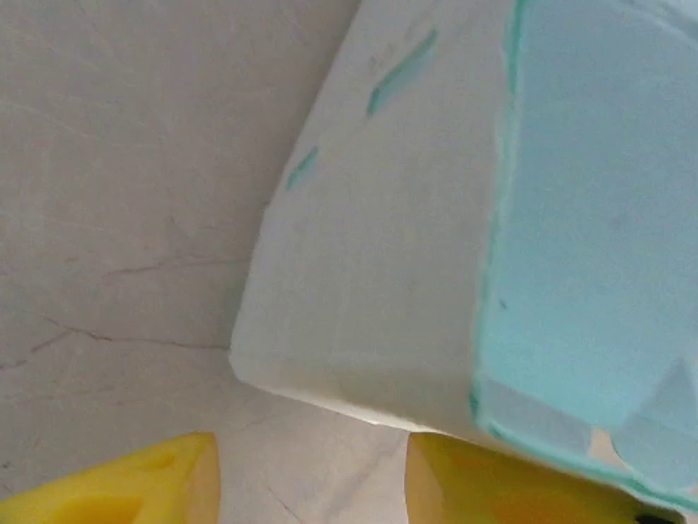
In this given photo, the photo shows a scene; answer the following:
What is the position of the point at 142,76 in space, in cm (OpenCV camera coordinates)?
(-5.6, -5.0, 14.6)

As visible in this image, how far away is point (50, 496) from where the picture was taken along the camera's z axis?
6.7 cm

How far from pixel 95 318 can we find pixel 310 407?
6.3 cm

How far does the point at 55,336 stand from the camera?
13.0cm

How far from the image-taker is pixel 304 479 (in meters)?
0.153

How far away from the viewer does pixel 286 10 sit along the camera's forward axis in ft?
0.552

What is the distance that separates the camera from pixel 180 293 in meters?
0.144

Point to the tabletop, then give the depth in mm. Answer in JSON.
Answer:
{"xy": [48, 126], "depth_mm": 134}

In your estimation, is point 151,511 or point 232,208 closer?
point 151,511

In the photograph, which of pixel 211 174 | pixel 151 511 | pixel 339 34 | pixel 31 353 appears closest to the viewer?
pixel 151 511

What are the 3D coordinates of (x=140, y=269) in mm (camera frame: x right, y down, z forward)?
(-54, 2, 140)

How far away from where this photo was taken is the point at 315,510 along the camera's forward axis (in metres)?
0.154

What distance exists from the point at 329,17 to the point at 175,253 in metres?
0.090

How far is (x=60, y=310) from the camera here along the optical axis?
13.1 cm

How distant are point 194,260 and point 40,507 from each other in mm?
88

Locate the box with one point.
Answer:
[430, 240]

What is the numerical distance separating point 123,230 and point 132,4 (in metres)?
0.064

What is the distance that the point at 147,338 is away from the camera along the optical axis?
13.9 cm

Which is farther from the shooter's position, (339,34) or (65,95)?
(339,34)
